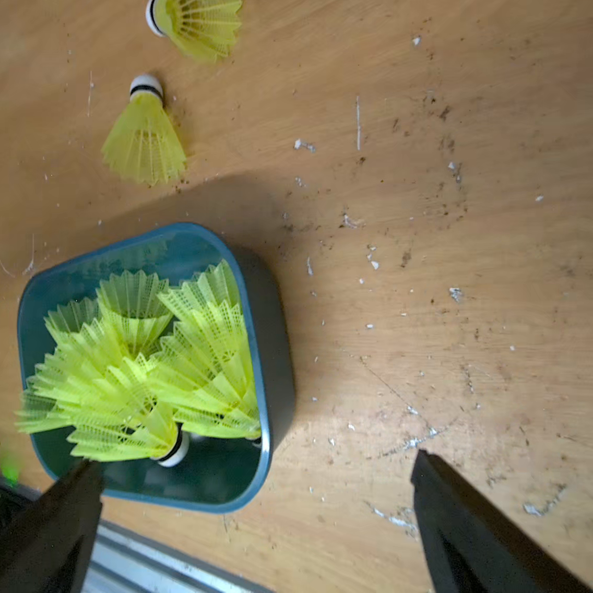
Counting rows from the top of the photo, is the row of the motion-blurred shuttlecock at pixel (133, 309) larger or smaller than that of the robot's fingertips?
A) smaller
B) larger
A
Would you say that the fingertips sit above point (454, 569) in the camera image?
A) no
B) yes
B
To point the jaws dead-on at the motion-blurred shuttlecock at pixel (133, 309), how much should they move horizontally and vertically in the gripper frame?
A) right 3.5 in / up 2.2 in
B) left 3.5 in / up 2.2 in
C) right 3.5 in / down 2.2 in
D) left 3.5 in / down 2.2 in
D
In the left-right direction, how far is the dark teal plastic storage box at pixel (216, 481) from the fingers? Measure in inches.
left 0.8 in
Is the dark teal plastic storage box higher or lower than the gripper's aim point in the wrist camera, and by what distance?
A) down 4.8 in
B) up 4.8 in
A
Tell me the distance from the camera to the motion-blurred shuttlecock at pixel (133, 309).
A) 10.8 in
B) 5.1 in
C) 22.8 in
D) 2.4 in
A
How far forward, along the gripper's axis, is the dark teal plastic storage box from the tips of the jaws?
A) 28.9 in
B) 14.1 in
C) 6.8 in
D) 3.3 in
D
